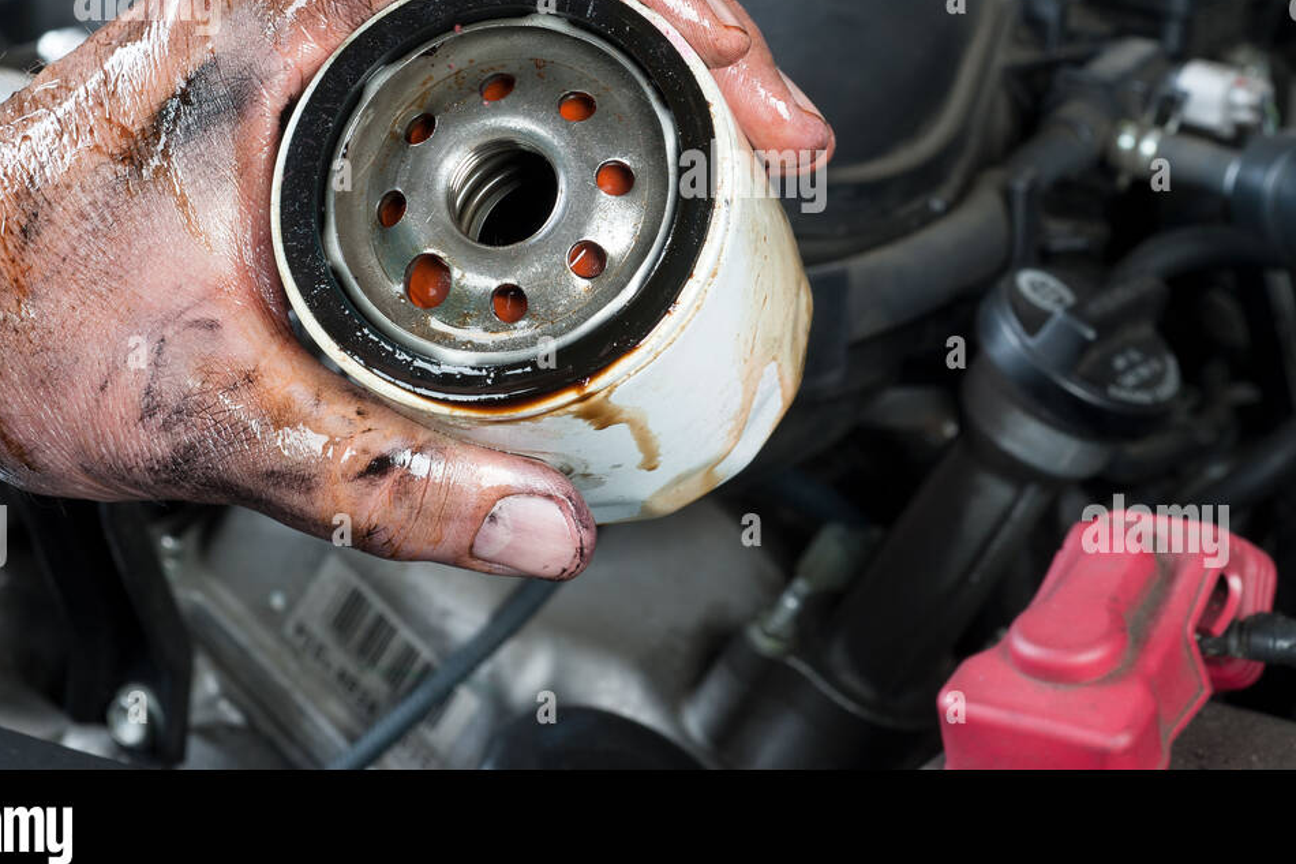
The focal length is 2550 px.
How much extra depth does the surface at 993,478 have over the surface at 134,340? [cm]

13.5 centimetres

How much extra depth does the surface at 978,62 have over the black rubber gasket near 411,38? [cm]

17.5 centimetres

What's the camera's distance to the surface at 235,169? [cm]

38.9 centimetres

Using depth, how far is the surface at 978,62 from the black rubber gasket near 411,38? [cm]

20.2 centimetres

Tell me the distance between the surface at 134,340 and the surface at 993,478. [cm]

19.9 centimetres

